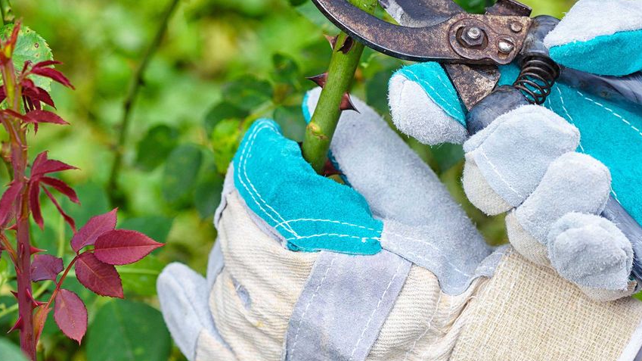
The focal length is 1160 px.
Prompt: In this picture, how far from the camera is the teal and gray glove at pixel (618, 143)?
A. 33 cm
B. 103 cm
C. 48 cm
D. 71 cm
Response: C

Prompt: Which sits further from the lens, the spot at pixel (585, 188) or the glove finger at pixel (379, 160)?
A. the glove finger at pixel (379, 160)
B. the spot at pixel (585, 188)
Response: A

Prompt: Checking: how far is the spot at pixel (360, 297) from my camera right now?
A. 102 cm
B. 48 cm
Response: B

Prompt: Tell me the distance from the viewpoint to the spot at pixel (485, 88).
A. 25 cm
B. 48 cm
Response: B

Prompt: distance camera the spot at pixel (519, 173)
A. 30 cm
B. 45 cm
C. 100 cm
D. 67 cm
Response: B

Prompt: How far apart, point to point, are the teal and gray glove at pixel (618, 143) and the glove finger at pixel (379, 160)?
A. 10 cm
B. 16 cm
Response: A

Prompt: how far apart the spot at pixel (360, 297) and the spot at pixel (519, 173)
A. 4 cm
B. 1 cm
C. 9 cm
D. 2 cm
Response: C

